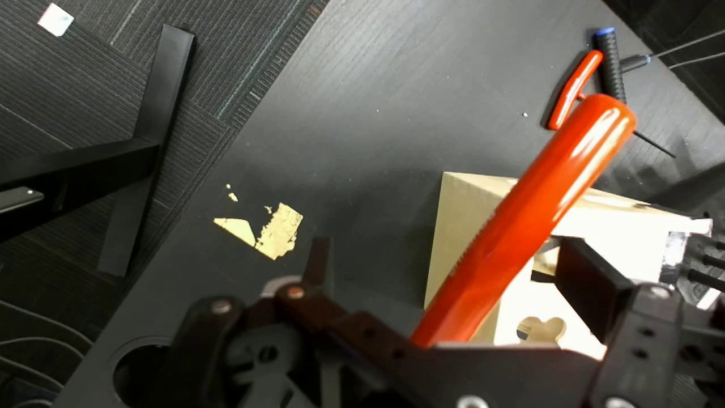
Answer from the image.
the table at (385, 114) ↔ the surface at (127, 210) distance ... 0.873 meters
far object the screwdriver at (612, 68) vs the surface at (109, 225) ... the surface at (109, 225)
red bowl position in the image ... no red bowl in this image
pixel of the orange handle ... (529, 221)
